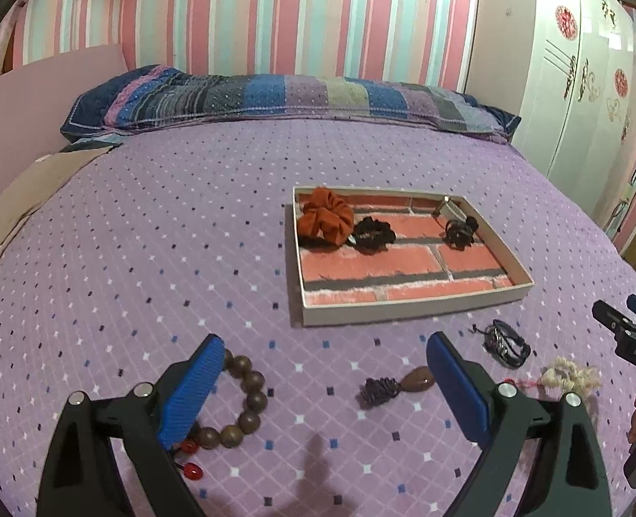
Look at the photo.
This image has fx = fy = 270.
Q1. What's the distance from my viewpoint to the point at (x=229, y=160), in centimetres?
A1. I'd say 58.5 cm.

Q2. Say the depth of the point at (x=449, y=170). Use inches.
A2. Depth: 25.1 in.

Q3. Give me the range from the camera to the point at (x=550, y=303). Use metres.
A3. Approximately 0.305 m.

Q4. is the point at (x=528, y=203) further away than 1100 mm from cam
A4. no

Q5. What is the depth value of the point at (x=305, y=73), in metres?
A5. 1.332 m or so.

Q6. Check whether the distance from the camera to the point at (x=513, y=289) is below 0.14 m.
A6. no

